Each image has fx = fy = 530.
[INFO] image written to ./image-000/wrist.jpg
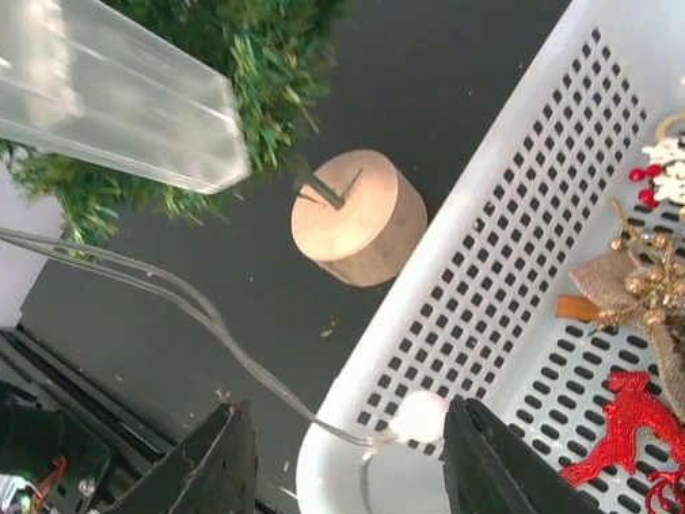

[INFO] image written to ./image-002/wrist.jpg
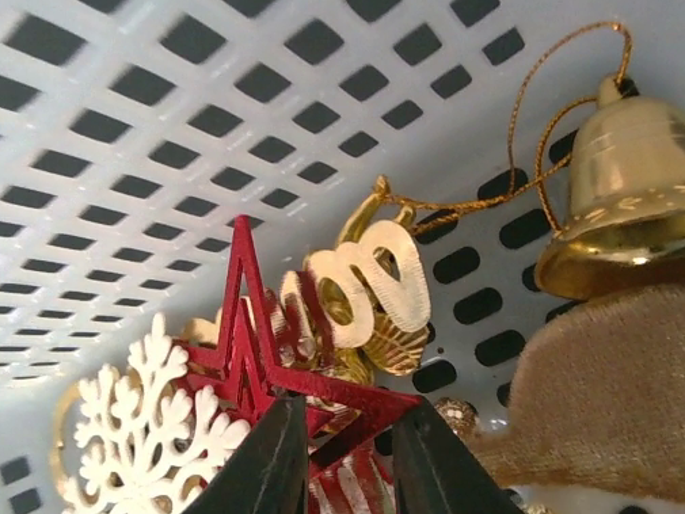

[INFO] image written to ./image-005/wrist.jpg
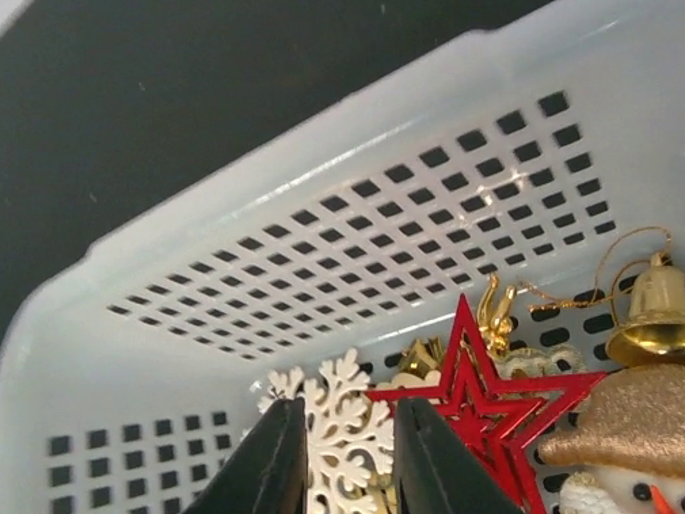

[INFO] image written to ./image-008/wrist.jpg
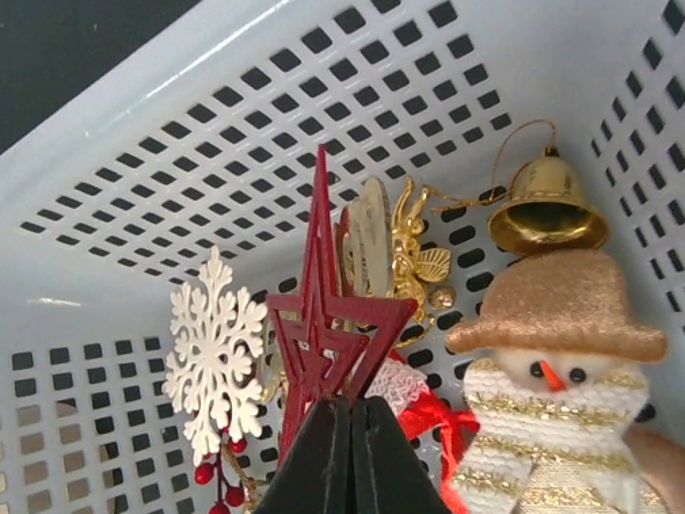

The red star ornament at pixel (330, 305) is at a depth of 11.4cm.
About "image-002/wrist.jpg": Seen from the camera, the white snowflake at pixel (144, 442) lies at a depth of 13.2cm.
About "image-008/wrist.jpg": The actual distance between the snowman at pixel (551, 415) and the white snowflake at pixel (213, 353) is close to 13.5cm.
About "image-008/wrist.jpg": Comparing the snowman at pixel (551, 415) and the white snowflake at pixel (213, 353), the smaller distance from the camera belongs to the snowman.
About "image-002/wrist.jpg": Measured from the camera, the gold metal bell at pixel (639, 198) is 7.2cm away.
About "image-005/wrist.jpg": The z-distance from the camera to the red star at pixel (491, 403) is 18.3cm.
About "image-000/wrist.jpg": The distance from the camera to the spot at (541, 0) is 43.9cm.
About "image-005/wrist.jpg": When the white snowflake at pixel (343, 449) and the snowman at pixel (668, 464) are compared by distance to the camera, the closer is the snowman.
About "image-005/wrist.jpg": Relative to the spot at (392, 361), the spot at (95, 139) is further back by 14.6cm.
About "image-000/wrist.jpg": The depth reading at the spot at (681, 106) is 32.3cm.
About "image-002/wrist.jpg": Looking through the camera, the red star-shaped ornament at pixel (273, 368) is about 10.4cm away.
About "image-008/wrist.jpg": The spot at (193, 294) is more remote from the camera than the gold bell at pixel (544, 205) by 6.7cm.
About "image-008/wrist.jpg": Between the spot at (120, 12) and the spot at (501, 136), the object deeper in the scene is the spot at (120, 12).
